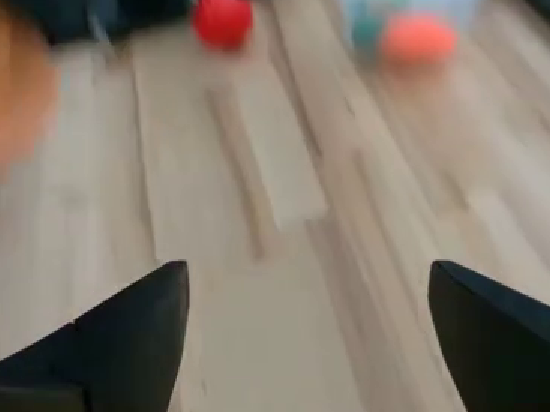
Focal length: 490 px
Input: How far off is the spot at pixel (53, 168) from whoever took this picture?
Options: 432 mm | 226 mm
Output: 432 mm
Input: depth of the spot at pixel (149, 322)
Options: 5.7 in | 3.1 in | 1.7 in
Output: 3.1 in
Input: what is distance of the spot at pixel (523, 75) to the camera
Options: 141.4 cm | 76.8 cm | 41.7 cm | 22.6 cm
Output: 41.7 cm
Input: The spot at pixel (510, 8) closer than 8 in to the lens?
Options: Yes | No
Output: No
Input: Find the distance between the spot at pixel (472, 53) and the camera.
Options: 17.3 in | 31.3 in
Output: 17.3 in
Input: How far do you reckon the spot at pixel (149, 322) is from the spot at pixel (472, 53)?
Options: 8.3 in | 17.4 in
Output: 17.4 in
